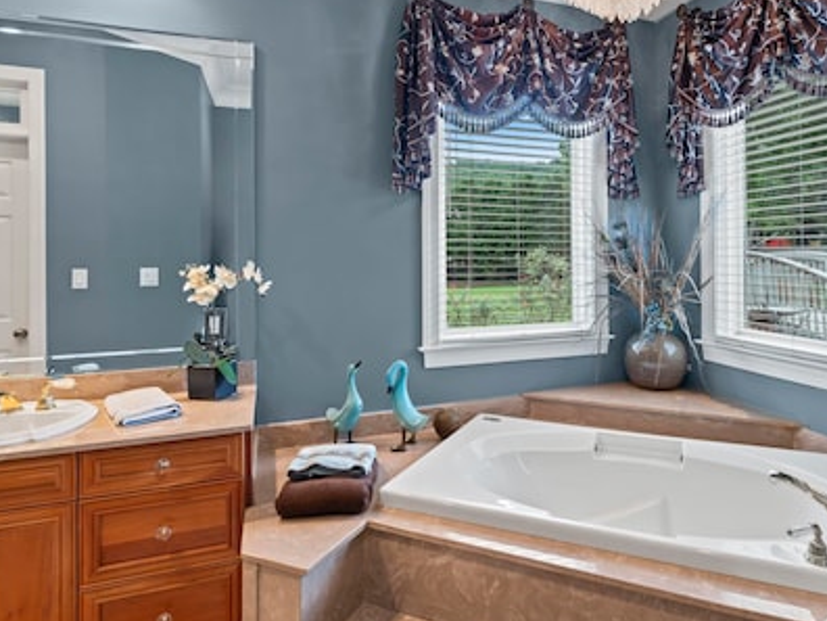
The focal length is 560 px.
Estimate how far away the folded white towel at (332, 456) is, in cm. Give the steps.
Endpoints: (292, 458), (376, 459)
Real size ≈ 29.9 cm
Size in the image = √((376 − 292)² + (459 − 458)²) = 84 px
Depth = focal length × real size ÷ size in the image = 560 × 29.9 ÷ 84 = 199.3 cm
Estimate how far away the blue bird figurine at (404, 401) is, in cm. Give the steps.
Endpoints: (400, 359), (413, 444)
Real size ≈ 37.3 cm
Size in the image = √((413 − 400)² + (444 − 359)²) = 86 px
Depth = focal length × real size ÷ size in the image = 560 × 37.3 ÷ 86 = 242.9 cm
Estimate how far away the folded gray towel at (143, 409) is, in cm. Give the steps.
Endpoints: (107, 414), (176, 400)
Real size ≈ 25.1 cm
Size in the image = √((176 − 107)² + (414 − 400)²) = 70 px
Depth = focal length × real size ÷ size in the image = 560 × 25.1 ÷ 70 = 200.8 cm
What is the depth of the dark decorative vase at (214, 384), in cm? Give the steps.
Endpoints: (186, 383), (237, 383)
Real size ≈ 20.1 cm
Size in the image = 237 − 186 = 51 px
Depth = focal length × real size ÷ size in the image = 560 × 20.1 ÷ 51 = 220.7 cm
